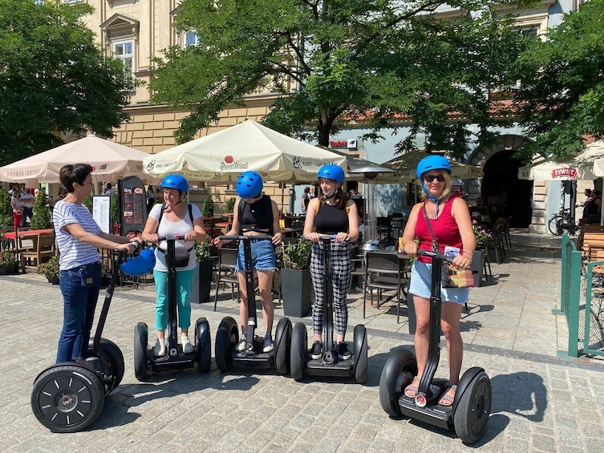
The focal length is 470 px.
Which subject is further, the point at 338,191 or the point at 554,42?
the point at 554,42

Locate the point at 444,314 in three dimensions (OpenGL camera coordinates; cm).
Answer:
(94, -58, -311)

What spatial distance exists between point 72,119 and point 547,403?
15758 mm

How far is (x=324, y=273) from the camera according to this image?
3.77 m

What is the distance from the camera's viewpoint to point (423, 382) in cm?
308

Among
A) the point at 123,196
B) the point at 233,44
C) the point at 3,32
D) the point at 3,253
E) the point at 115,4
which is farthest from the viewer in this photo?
the point at 115,4

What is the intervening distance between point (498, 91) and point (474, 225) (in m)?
5.19

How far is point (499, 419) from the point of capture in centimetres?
337

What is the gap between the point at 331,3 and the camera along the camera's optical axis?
1073cm

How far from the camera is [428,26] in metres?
11.6

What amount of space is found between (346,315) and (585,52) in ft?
27.0

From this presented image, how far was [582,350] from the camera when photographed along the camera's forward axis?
4741 mm

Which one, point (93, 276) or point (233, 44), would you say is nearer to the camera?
point (93, 276)

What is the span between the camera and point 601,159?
835 centimetres

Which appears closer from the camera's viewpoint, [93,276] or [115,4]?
[93,276]

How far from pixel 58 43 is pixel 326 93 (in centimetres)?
1048

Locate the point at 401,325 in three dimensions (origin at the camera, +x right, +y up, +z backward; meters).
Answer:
(1.21, -1.20, -5.78)

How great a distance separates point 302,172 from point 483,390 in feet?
15.6

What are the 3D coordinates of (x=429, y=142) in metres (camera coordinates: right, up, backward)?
(3.06, 2.02, -11.37)

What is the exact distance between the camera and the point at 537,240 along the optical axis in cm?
1612

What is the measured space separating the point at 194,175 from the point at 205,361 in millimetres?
4286

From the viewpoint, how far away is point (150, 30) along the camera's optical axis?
21762 millimetres

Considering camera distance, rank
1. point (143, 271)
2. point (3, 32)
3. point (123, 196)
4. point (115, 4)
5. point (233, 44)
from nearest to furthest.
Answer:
point (143, 271) < point (123, 196) < point (233, 44) < point (3, 32) < point (115, 4)
